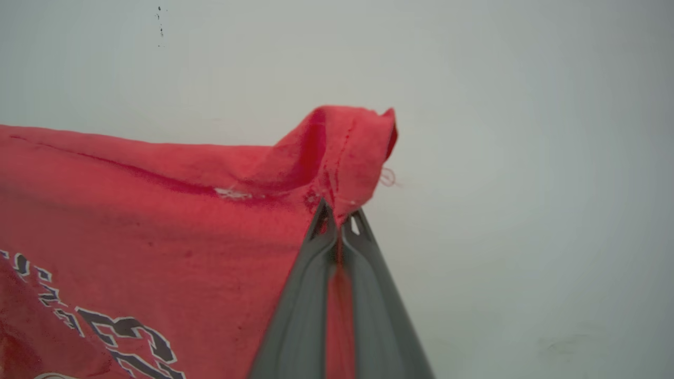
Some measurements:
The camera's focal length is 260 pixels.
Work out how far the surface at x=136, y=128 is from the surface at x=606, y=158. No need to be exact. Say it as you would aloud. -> Six hundred thirty-nine millimetres
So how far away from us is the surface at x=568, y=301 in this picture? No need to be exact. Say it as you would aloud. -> Three hundred seventy-six millimetres
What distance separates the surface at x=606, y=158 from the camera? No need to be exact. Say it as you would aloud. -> Three hundred nine millimetres
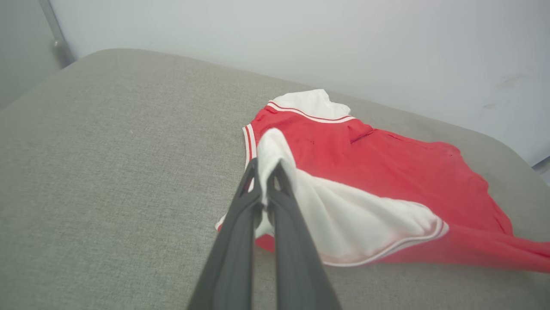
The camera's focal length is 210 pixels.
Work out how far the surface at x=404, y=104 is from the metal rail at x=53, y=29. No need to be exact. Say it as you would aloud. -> One thousand one hundred thirty-eight millimetres
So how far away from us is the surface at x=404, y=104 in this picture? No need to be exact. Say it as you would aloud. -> Seven hundred eleven millimetres
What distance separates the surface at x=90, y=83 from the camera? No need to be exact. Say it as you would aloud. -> Three hundred thirty-four millimetres
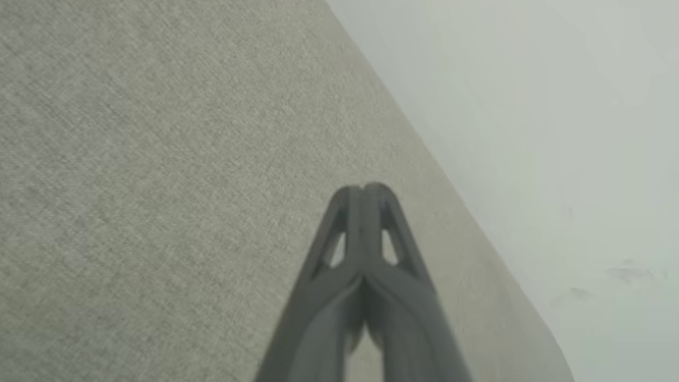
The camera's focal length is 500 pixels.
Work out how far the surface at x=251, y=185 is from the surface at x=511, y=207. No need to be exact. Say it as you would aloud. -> Six hundred twenty-one millimetres
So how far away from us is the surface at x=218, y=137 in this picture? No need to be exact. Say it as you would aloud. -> Two hundred forty-nine millimetres
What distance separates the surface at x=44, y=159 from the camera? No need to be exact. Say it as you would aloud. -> One hundred seventy-nine millimetres
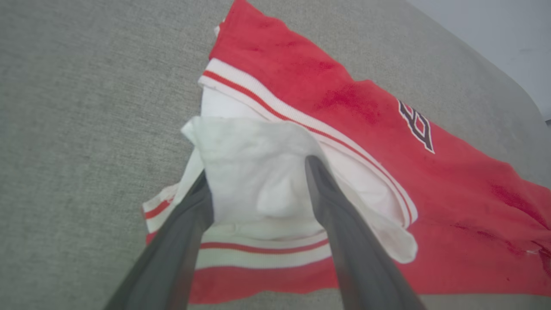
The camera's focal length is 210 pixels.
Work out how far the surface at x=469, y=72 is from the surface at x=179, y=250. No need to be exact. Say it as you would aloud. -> Four hundred thirty millimetres
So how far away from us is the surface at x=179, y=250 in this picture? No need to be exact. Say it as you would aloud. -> Sixty-two millimetres
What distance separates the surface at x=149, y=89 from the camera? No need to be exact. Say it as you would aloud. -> One hundred twenty-nine millimetres
